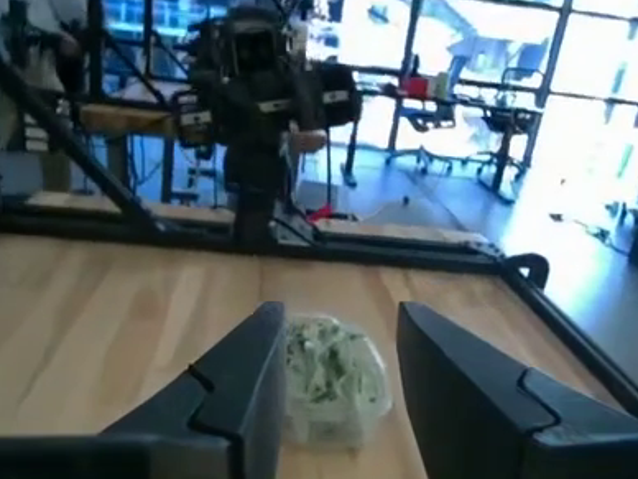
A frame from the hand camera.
> How far into the scene is point (337, 384), counting from the camera?
[A] 1.4ft
[B] 6.5ft
[C] 3.0ft
A
> Point (637, 282) is how far from the camera?
[A] 10.0ft
[B] 30.9ft
[C] 17.6ft
[D] 54.2ft
A
> Taking point (624, 242) as the closer one, how much farther is point (347, 28)?
[A] 2.1ft
[B] 1.3ft
A
> How far does point (347, 28) sit from point (624, 242)?
[A] 18.9ft
[B] 12.6ft
[C] 8.4ft
C
> Depth reading at point (535, 33)?
[A] 30.2ft
[B] 14.1ft
B
> Please report the distance between the lens and point (78, 348).
[A] 1.6ft
[B] 0.7ft
[C] 2.4ft
[D] 1.1ft
A
